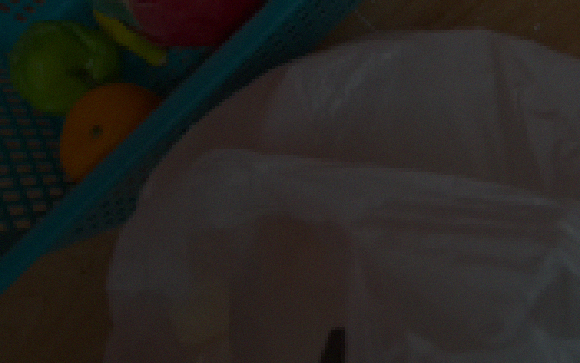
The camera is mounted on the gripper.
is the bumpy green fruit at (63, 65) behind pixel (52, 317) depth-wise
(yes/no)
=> no
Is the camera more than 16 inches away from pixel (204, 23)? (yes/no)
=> no
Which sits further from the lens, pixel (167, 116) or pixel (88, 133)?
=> pixel (88, 133)
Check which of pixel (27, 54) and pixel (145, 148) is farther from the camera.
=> pixel (27, 54)
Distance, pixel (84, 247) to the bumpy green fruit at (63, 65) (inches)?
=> 5.1 inches
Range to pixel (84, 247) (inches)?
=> 14.1 inches
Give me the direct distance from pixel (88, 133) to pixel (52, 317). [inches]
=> 5.7 inches
